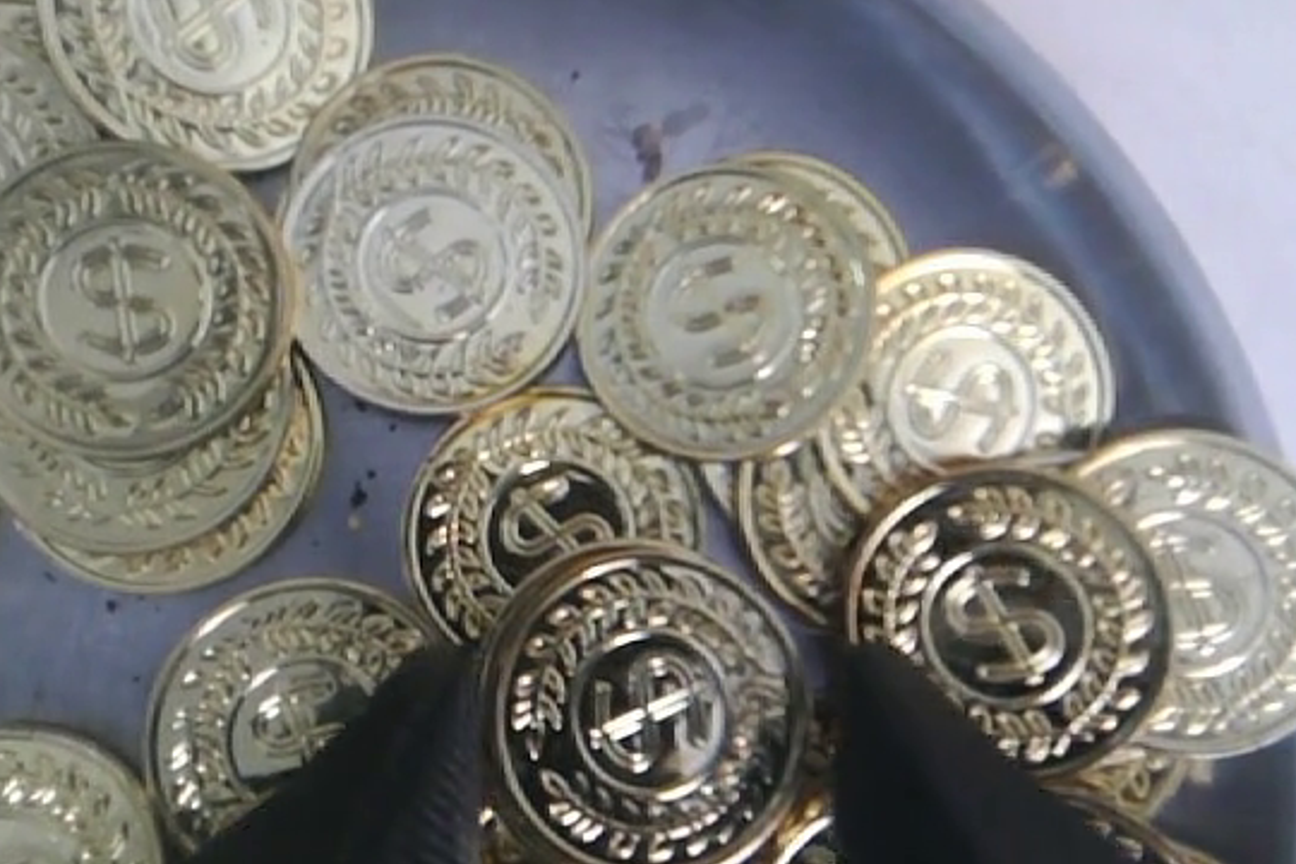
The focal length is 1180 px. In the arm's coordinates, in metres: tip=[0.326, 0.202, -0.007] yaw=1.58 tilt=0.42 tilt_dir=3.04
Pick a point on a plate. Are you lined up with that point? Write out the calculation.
Plate: pixel (610, 15)
Spot straight below the gripper: (661, 715)
Gap right in the image ≈ -0.007 m
Gap up in the image ≈ 0.079 m
Image right, in the arm's axes = (cos(yaw), sin(yaw)) = (cos(1.58), sin(1.58)) = (-0.009, 1.000)
Image up, in the arm's axes = (-sin(yaw), cos(yaw)) = (-1.000, -0.009)
Move = gap right · image right + gap up · image up = -0.007 · (-0.009, 1.000) + 0.079 · (-1.000, -0.009) = (-0.079, -0.008) m
Goal = tip + move = (0.326, 0.202) + (-0.079, -0.008) = (0.247, 0.194) m
Distance to move = √((-0.079)² + (-0.008)²) = 0.079 m
Lined up (within 0.02 m)? 0.079 ≥ 0.02, so no
